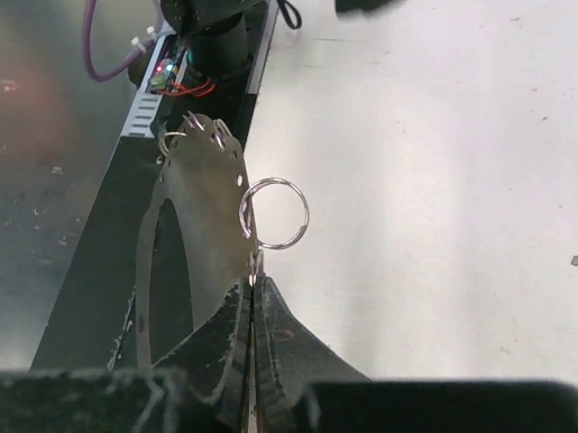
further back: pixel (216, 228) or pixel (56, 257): Pixel (56, 257)
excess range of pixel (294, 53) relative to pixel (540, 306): 139 mm
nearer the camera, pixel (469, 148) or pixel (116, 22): Pixel (469, 148)
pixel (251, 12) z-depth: 540 mm
